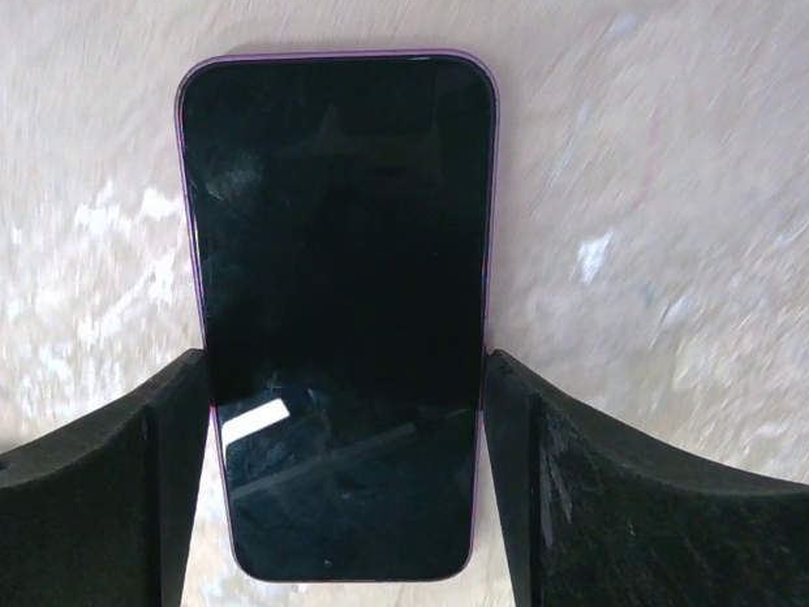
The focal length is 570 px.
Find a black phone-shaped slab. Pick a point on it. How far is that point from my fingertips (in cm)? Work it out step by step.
Where the fingertips would meet: pixel (348, 361), depth ≈ 15.0 cm
Black phone-shaped slab: pixel (338, 143), depth ≈ 12.6 cm
Ahead = object depth - fingertip depth = 12.6 - 15.0 = -2.4 cm
Right of the fingertips ≈ -0.2 cm
Down from the fingertips ≈ -5.1 cm
Distance = √(ahead² + right² + down²) = √((-2.4)² + (-0.2)² + (-5.1)²) = 5.6 cm
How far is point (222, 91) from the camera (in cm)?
12.4
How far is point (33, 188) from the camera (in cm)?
14.3
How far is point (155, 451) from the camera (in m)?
0.100
